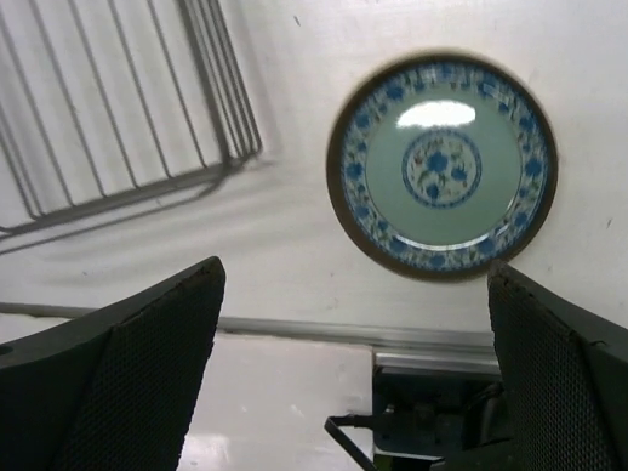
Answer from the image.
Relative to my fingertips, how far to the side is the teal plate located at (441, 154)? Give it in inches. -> right: 2.0 inches
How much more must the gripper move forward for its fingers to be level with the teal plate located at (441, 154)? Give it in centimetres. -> 15.6 centimetres
